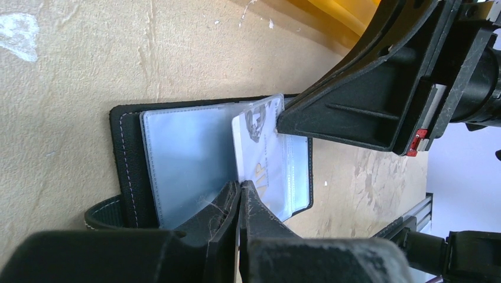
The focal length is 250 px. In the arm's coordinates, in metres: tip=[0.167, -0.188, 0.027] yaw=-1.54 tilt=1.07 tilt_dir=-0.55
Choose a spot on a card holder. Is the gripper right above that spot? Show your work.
Card holder: at (136, 197)
Going straight down, the gripper lands at: (217, 182)
Offset right in the picture ≈ -0.053 m
Offset up in the picture ≈ -0.001 m
Picture right, in the arm's axes = (cos(yaw), sin(yaw)) = (cos(-1.54), sin(-1.54)) = (0.031, -1.000)
Picture up, in the arm's axes = (-sin(yaw), cos(yaw)) = (1.000, 0.031)
Move = offset right · picture right + offset up · picture up = -0.053 · (0.031, -1.000) + (-0.001) · (1.000, 0.031) = (-0.003, 0.053) m
Goal = tip + move = (0.167, -0.188) + (-0.003, 0.053) = (0.164, -0.135) m
Length of the move = √((-0.003)² + 0.053²) = 0.053 m
Lined up (within 0.02 m)? 0.053 ≥ 0.02, so no
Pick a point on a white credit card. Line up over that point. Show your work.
White credit card: at (260, 142)
Going straight down, the gripper lands at: (217, 182)
Offset right in the picture ≈ 0.017 m
Offset up in the picture ≈ 0.025 m
Picture right, in the arm's axes = (cos(yaw), sin(yaw)) = (cos(-1.54), sin(-1.54)) = (0.031, -1.000)
Picture up, in the arm's axes = (-sin(yaw), cos(yaw)) = (1.000, 0.031)
Move = offset right · picture right + offset up · picture up = 0.017 · (0.031, -1.000) + 0.025 · (1.000, 0.031) = (0.026, -0.016) m
Goal = tip + move = (0.167, -0.188) + (0.026, -0.016) = (0.193, -0.204) m
Length of the move = √(0.026² + (-0.016)²) = 0.031 m
Lined up before moving (within 0.02 m)? 0.031 ≥ 0.02, so no
